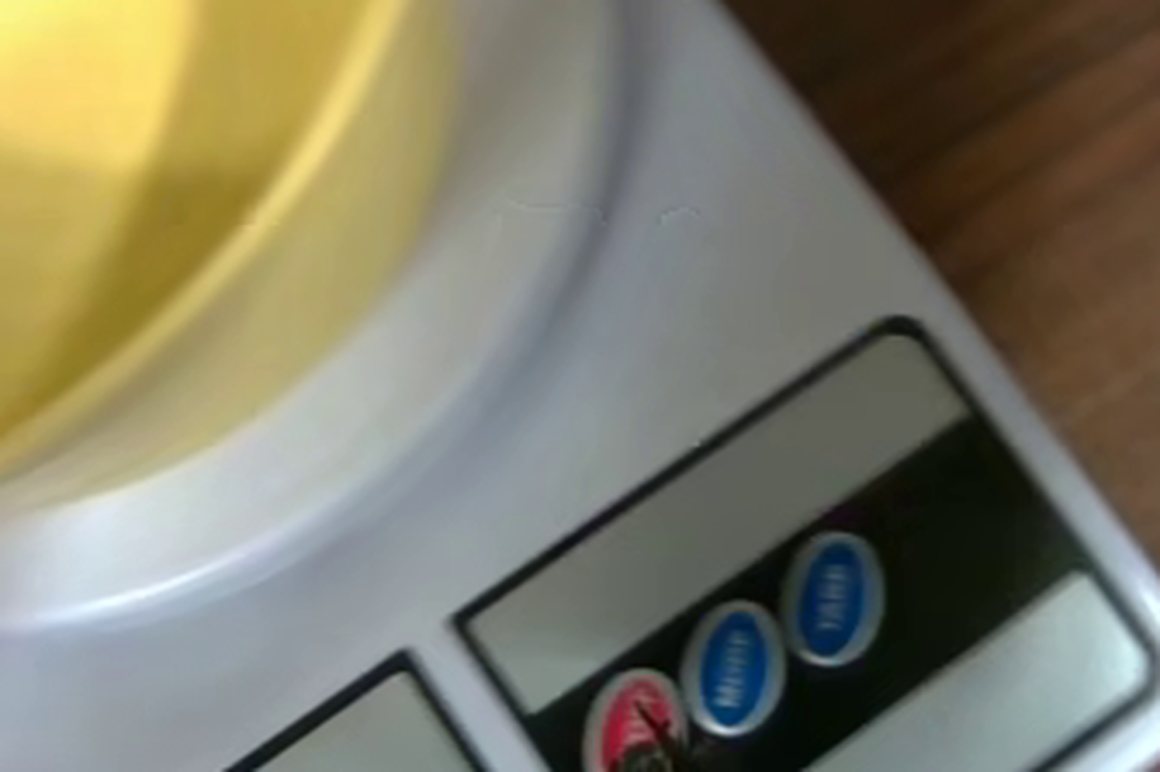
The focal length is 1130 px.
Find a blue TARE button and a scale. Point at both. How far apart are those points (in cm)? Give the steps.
Blue TARE button: at (832, 593), depth ≈ 13.6 cm
Scale: at (195, 721), depth ≈ 13.5 cm
Gap across the image ≈ 7.8 cm
Depth gap = 13.6 − 13.5 = 0.1 cm
Total distance = √(gap across the image² + depth gap²) = √(7.8² + 0.1²) = 7.8 cm
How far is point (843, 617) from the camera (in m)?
0.135
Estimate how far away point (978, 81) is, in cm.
17.2
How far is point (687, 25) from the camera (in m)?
0.151
